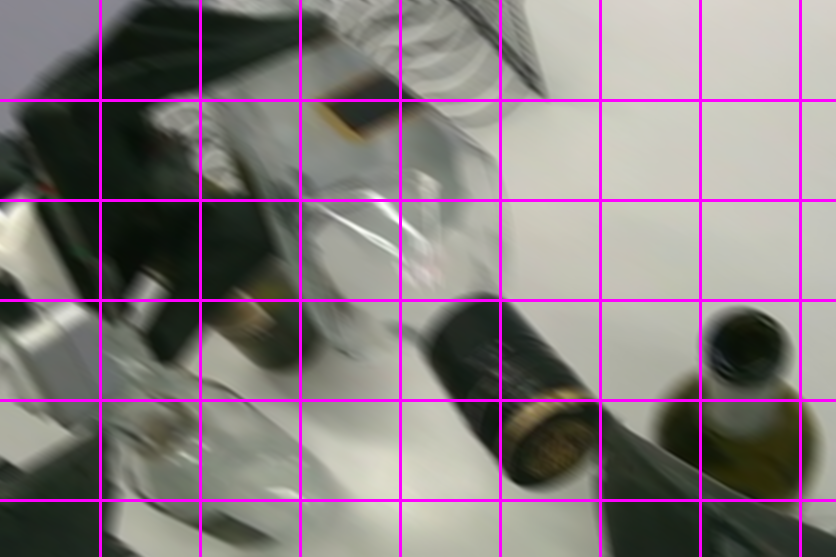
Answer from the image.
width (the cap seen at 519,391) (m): 0.027
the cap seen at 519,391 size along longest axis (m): 0.052
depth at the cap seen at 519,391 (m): 0.196
